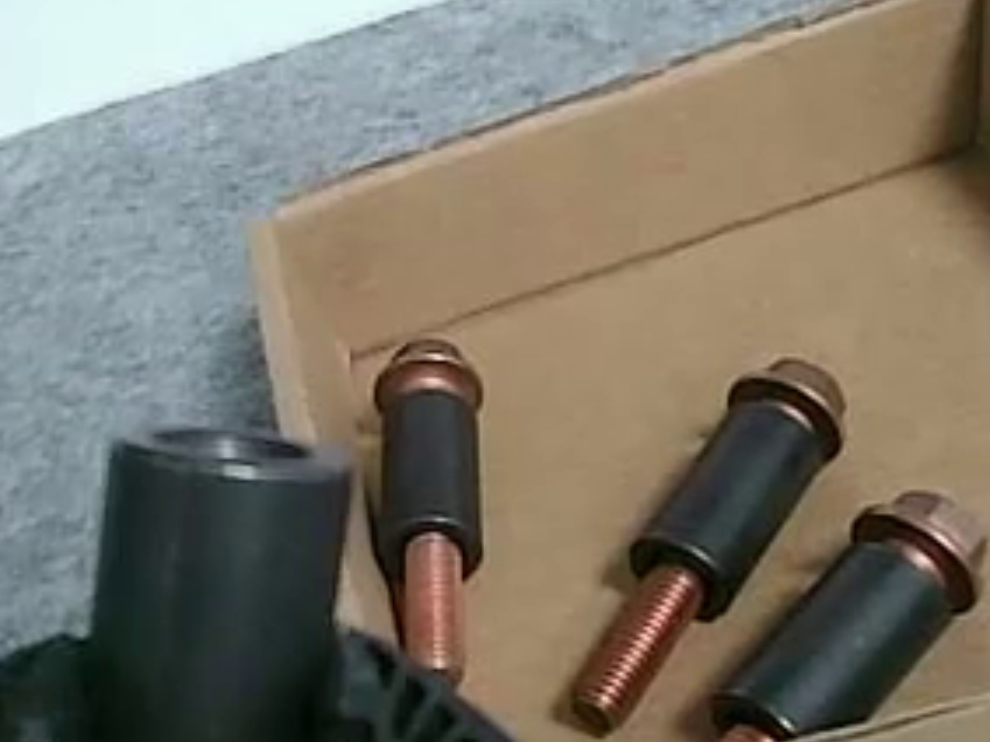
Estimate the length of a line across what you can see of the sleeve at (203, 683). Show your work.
True size ~ 1.9 cm
Endpoints: (82, 668), (322, 699)
Size in pixels = sqrt((322 - 82)**2 + (699 - 668)**2) = 242 px
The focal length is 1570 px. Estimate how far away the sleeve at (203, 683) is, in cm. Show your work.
Distance = focal length * true size / size in pixels = 1570 * 1.9 / 242 = 12.3 cm
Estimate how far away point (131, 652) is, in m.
0.122
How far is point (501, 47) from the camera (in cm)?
41.4
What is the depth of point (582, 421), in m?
0.293
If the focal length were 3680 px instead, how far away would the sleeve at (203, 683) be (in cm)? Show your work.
Distance = focal length * true size / size in pixels = 3680 * 1.9 / 242 = 28.9 cm
